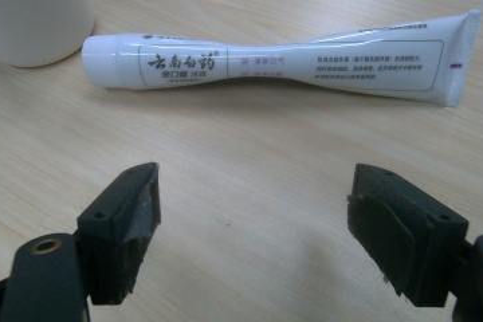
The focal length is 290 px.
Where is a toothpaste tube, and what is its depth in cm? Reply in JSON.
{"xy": [279, 63], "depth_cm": 14.0}
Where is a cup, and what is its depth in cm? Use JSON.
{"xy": [24, 31], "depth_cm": 15.6}
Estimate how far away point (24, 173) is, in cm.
14.4
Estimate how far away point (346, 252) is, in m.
0.123
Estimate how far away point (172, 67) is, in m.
0.145
